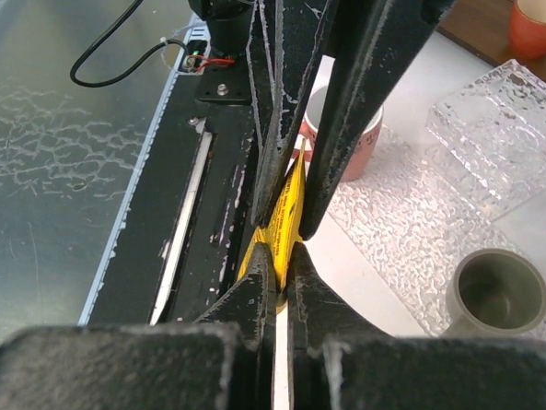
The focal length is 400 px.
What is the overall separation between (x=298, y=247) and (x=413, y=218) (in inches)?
11.09

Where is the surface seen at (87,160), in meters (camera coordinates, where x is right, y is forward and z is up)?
(-0.216, 0.469, 0.051)

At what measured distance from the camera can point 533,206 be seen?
14.55 inches

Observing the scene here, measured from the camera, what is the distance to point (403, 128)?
1.425ft

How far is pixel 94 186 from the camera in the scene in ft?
1.47

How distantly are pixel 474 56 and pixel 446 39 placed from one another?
4.4 cm

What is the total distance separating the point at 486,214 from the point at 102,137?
43.3 cm

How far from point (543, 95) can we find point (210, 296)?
347 millimetres

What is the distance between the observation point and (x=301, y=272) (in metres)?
0.11

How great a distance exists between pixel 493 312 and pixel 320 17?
0.30 metres

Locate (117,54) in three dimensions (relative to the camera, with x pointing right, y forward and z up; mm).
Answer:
(-216, 559, 209)

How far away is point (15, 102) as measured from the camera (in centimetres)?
53.8

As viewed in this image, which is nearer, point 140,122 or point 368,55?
point 368,55

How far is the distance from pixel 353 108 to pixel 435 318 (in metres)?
0.28

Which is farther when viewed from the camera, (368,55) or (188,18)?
(188,18)

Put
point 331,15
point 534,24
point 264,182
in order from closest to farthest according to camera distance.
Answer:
point 331,15, point 264,182, point 534,24

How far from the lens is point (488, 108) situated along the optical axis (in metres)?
0.34

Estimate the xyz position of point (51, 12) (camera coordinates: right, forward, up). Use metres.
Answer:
(-0.350, 0.635, 0.304)

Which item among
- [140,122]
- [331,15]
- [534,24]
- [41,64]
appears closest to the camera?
[331,15]

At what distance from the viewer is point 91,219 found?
42.7 cm

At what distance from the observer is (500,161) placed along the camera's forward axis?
0.32 meters

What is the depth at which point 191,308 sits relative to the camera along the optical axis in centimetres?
36.6

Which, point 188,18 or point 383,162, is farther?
point 188,18
